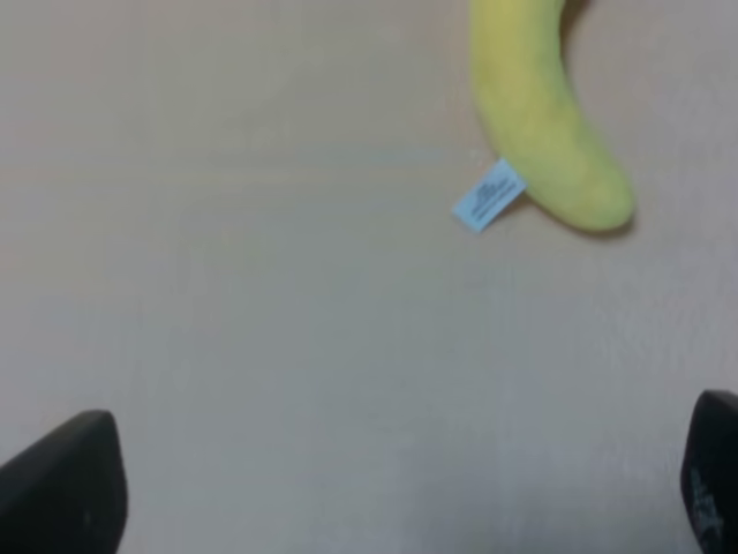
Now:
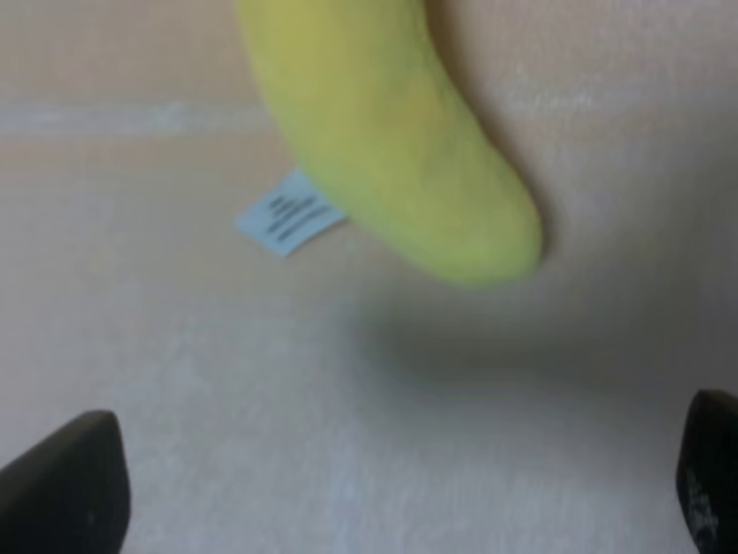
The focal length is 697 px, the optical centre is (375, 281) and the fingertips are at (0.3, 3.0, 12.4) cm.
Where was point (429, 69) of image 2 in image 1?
[565, 86]
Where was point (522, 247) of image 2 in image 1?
[624, 202]
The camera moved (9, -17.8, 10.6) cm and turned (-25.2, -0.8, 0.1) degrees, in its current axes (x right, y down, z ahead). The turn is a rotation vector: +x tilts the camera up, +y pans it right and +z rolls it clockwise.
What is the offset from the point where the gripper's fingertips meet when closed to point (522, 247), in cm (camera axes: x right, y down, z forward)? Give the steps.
Match in image 1: (624, 202)
Lens distortion: small
With the camera's turn undone = (624, 202) rotated by (25.2, 0.8, -0.1) degrees = (678, -151)
Shift in y = -151 - 247 = -398 px
Pixels from centre = -151 - 281 = -432 px
Depth = (focal length × move down - pixels from centre × move ahead) / shift = (697 × (-17.8) - (-432) × 10.6) / (-398) = (-12406.6 - (-4579.2)) / (-398) = -7827.4 / (-398) = 19.7 cm
Right of the camera = (x - centre x) × depth / focal length = (522 - 375) × 19.7 / 697 = 4.2 cm
Down from the camera = (y - centre y) × depth / focal length = (247 - 281) × 19.7 / 697 = -1.0 cm
From the fingertips = (right, down, depth) - fingertips = (4.2, -1.0, 19.7) - (0.3, 3.0, 12.4) = (3.9, -4.0, 7.3) cm
Would closing now pinch that exact spot? no
